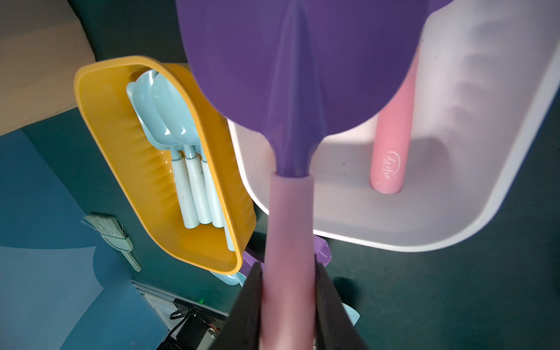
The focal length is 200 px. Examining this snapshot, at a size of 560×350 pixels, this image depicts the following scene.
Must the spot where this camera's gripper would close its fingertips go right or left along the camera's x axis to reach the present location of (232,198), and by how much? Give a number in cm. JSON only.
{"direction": "left", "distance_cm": 4.9}

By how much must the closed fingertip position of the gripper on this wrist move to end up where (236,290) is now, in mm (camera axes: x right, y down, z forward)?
(-93, 194, 316)

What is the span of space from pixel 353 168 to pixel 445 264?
0.142 meters

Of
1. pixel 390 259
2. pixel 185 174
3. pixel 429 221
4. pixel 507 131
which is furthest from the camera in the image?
pixel 185 174

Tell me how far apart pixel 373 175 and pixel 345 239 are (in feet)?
0.169

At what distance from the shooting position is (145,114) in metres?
0.205

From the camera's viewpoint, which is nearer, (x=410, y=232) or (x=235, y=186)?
(x=410, y=232)

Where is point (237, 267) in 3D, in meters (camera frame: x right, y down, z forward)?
(-0.051, 0.113, 0.234)

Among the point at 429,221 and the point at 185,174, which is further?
the point at 185,174

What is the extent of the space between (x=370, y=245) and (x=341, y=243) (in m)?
0.109

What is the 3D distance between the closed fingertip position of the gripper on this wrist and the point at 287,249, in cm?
3.2

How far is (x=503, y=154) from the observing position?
0.322ft

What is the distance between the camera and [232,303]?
1.468 feet

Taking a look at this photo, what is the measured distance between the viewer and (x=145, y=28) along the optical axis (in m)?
0.211

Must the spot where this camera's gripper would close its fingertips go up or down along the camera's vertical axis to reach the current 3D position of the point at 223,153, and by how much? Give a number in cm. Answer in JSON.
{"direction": "up", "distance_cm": 6.1}

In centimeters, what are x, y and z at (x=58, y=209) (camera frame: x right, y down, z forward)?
(-56.7, 10.6, 50.3)

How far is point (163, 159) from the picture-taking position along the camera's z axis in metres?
0.289

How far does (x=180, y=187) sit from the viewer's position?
27.2 cm

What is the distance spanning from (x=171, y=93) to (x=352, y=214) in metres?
0.188

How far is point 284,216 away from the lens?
7.3cm

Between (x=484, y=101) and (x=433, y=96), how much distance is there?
0.107 feet

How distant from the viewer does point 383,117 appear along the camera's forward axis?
0.139m

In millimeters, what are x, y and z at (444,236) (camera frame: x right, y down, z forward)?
(105, 42, 125)

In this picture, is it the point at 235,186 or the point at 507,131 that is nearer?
the point at 507,131

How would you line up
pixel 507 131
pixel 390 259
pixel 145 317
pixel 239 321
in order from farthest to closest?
pixel 145 317
pixel 390 259
pixel 507 131
pixel 239 321

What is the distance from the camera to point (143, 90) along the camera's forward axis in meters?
0.189

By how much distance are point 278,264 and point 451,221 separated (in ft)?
0.400
